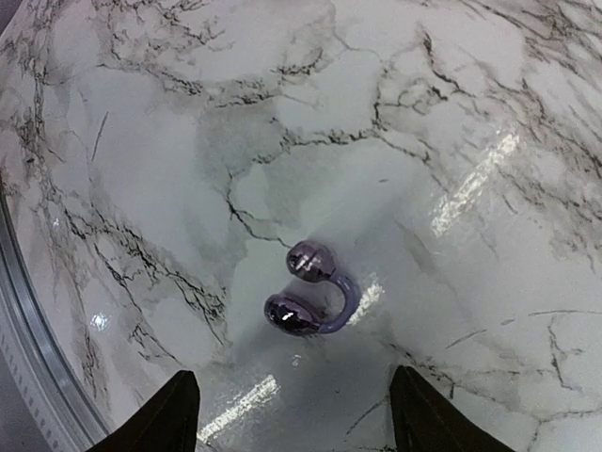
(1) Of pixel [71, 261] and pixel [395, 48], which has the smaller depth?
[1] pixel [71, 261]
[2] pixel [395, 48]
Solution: 2
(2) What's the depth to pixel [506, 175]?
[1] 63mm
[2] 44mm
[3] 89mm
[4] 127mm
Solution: 3
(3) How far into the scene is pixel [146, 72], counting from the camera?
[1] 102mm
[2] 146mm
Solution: 2
